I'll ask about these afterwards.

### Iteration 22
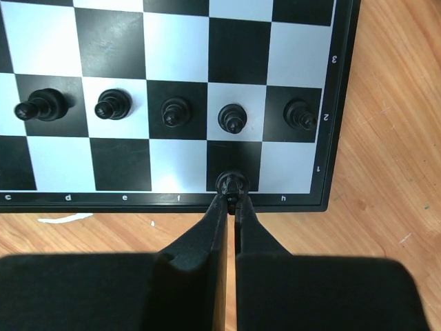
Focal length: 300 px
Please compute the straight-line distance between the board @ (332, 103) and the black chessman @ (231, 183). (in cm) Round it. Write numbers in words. Seven centimetres
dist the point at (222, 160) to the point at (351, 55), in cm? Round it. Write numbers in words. Nine centimetres

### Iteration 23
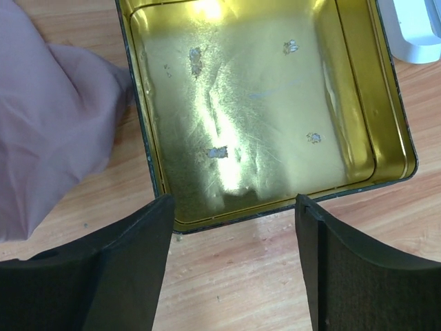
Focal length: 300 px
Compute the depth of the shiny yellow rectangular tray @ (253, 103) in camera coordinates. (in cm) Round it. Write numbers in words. Twenty-three centimetres
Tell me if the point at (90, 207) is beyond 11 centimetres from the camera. Yes
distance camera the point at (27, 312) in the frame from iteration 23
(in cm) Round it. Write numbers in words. Six centimetres
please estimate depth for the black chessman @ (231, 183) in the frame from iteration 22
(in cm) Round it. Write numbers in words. Sixteen centimetres
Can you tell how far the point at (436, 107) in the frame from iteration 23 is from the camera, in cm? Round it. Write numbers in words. Twenty-four centimetres
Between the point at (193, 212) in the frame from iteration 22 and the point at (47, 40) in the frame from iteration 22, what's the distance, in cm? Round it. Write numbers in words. Twelve centimetres
